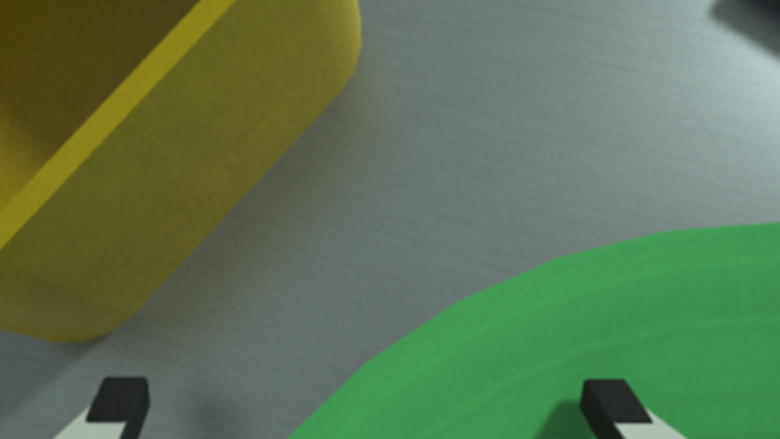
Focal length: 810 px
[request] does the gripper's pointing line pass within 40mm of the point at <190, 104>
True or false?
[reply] false
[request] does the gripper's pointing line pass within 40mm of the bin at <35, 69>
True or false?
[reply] false
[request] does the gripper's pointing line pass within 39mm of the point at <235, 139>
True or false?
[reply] false
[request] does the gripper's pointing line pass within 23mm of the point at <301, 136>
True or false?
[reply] false
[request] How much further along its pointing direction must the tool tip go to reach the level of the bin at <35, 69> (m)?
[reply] 0.069m
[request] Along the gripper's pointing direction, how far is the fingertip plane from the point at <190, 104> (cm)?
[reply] 0.6cm
